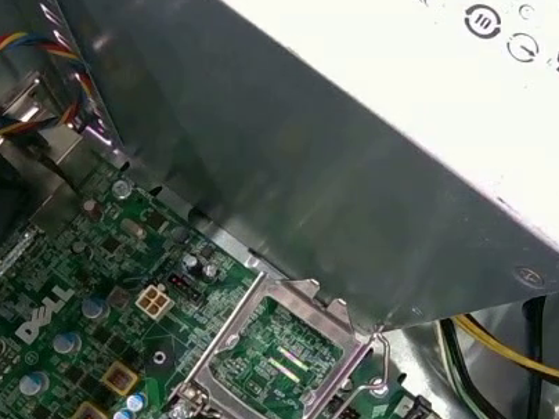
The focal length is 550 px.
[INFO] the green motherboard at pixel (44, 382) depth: 203 millimeters
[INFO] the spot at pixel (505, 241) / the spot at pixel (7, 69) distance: 163 millimeters
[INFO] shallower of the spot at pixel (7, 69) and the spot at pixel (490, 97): The spot at pixel (490, 97)
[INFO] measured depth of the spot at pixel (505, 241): 96 millimeters
